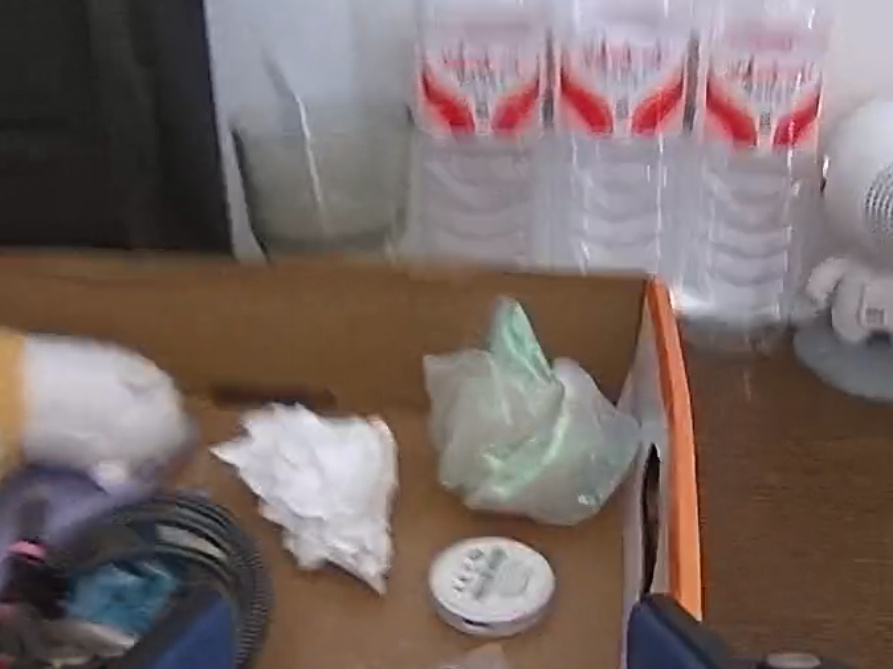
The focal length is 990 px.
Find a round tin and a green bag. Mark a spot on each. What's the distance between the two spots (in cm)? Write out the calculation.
Round tin: pixel (492, 584), depth ≈ 32.0 cm
Green bag: pixel (525, 432), depth ≈ 33.3 cm
Offset in the image plane ≈ 5.1 cm
Depth offset = 33.3 − 32.0 = 1.3 cm
Distance = √(offset in the image plane² + depth offset²) = √(5.1² + 1.3²) = 5.3 cm
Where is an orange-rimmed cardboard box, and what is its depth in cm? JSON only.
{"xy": [677, 459], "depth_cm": 27.5}
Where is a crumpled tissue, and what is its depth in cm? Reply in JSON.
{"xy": [326, 485], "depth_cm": 33.7}
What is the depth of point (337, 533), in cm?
33.3
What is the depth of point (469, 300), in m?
0.390
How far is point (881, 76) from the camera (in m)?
0.427
